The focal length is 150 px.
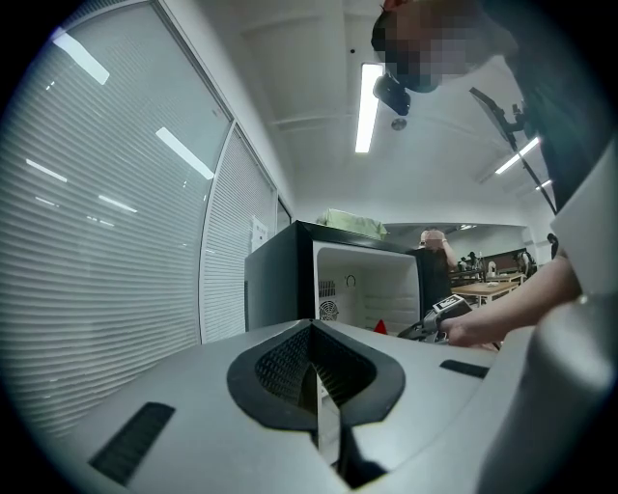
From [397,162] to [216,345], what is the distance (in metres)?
3.827

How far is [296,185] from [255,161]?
180.2 centimetres

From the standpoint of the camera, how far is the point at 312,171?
307.0cm

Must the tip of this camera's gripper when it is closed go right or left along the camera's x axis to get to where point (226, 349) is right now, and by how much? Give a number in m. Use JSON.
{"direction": "left", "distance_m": 0.052}

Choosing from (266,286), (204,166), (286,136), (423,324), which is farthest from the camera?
(286,136)

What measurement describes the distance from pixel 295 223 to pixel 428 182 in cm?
393.5

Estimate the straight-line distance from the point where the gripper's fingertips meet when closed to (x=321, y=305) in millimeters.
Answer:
318

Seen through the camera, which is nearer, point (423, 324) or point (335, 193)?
point (423, 324)

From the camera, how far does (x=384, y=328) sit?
335 mm

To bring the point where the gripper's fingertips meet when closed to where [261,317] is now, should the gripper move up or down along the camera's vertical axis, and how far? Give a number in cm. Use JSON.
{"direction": "down", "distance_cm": 7.3}

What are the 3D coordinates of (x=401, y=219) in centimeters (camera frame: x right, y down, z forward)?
(188.4, -62.8, 265.2)

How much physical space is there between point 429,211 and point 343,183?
77.20 inches

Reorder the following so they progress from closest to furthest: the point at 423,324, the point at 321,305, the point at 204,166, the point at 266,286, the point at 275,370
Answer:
the point at 275,370
the point at 266,286
the point at 423,324
the point at 321,305
the point at 204,166

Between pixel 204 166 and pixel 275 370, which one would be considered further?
pixel 204 166

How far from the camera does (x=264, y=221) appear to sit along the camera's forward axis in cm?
155.6

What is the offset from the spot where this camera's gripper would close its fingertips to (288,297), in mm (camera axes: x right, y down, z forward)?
(-31, 2, 54)

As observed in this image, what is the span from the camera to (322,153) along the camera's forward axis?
2.598m

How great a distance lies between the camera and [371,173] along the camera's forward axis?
9.315 feet

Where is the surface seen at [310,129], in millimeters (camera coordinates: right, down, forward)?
(36, -2072, 2091)

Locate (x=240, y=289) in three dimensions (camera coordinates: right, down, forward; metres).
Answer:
(-0.511, 0.301, 1.033)

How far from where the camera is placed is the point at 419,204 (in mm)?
2604

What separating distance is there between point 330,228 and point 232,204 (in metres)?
1.048

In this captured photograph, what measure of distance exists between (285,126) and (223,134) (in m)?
1.693

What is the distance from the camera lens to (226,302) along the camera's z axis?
85.6cm

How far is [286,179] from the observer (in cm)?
246.8

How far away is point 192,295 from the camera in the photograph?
60.9 cm
